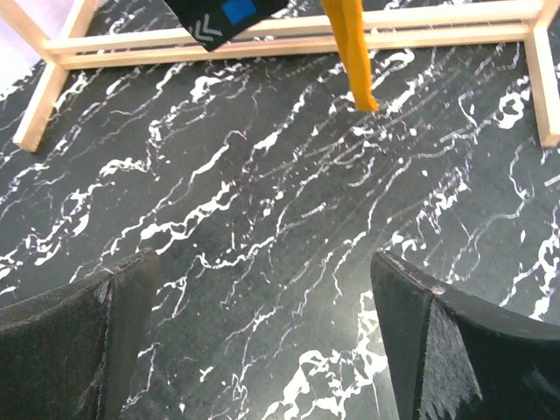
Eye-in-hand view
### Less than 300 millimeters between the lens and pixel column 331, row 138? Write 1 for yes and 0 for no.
0

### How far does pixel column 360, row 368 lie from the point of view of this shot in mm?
320 millimeters or so.

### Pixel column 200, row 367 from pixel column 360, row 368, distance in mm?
Looks like 144 millimeters.

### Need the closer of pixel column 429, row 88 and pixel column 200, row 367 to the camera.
Pixel column 200, row 367, it seems.

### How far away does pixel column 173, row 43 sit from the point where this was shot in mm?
The depth is 465 millimeters.

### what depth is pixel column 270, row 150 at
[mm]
That's 420 millimeters.

